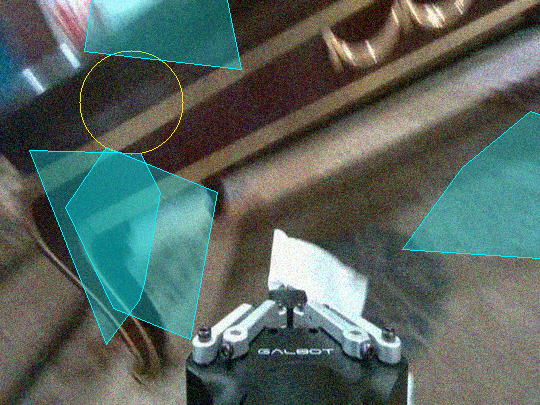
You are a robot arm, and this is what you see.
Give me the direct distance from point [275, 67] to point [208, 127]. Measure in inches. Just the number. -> 5.0
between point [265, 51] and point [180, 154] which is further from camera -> point [180, 154]
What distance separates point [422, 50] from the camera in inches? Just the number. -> 16.1
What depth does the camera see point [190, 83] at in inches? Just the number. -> 16.2
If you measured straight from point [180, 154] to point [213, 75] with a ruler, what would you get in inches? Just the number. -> 4.6
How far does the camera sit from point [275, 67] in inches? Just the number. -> 15.9
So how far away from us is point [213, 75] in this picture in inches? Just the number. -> 16.0
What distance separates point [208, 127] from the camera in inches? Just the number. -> 17.3
